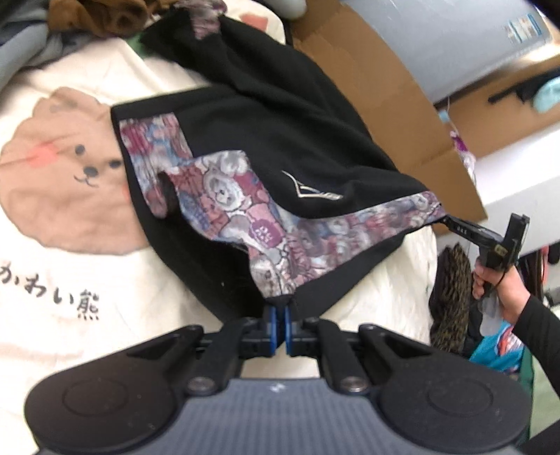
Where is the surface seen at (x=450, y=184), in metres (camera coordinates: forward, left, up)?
(0.588, -0.476, 0.171)

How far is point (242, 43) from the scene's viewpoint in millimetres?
315

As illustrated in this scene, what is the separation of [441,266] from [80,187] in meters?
0.808

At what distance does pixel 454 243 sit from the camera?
0.701m

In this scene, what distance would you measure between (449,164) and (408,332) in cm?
46.1

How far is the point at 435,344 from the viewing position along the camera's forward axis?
0.514 metres

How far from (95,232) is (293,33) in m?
0.785

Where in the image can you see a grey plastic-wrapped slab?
(438,39)

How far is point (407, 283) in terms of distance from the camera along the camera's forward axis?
1.722 feet

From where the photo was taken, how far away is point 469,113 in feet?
2.247

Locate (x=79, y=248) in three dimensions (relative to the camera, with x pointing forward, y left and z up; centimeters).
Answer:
(18.1, 17.9, -0.1)

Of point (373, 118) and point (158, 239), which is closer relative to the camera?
point (158, 239)

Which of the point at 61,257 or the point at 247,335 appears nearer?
the point at 247,335

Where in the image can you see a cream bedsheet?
(53,266)

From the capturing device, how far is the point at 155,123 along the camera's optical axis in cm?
24.0

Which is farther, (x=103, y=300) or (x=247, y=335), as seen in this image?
(x=103, y=300)

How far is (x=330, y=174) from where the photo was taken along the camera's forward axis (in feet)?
1.151

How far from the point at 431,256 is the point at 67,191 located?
80.1 centimetres

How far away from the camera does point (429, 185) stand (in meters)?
0.633

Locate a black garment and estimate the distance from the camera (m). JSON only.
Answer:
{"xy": [273, 116], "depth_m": 0.359}
